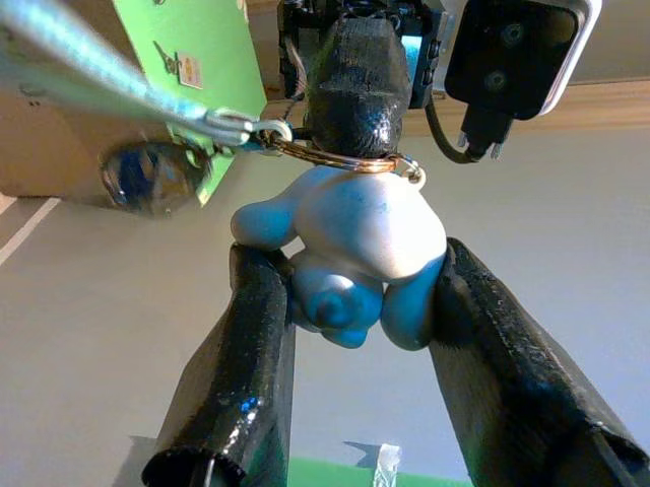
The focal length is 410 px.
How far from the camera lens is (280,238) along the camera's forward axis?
0.088 meters

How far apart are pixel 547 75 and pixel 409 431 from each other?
41.9cm

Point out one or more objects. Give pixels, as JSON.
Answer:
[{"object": "brass ring", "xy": [335, 156]}]

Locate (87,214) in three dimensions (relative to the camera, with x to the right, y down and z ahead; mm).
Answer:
(-499, -50, 866)

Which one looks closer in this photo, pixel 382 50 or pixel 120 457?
pixel 382 50

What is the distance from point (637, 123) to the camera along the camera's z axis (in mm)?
852

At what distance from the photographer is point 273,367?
2.44 inches

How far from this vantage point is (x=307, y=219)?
8.3 cm

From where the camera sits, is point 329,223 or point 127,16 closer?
point 329,223

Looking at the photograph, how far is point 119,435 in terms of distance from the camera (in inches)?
20.29

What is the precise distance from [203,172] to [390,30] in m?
0.077

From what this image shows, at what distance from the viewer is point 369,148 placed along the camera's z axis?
9.1 cm

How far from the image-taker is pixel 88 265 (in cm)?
77.1

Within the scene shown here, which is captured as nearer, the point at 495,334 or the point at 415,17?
the point at 495,334

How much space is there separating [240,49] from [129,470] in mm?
830

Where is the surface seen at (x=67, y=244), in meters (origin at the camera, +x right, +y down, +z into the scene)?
(-0.511, 0.012, 0.815)

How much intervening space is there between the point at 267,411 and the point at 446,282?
0.042m

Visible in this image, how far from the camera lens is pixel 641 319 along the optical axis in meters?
0.534
